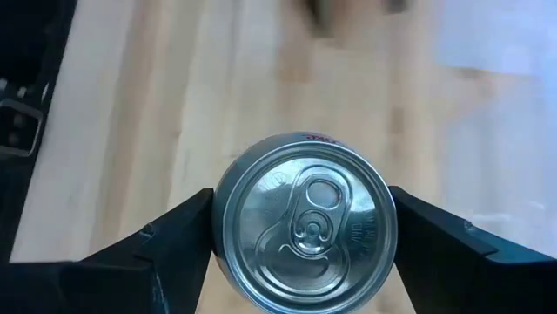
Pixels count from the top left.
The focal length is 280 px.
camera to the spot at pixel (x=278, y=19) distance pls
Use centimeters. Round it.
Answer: I'd estimate 35 cm.
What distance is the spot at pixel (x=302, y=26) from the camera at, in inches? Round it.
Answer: The camera is 14 in from the spot at pixel (x=302, y=26).
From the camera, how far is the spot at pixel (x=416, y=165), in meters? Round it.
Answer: 0.32 m.
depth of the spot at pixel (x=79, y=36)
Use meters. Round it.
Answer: Close to 0.33 m.
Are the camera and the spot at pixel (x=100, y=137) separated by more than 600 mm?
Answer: Nope.
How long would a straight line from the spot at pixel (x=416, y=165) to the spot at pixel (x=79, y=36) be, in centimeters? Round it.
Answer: Approximately 42 cm.
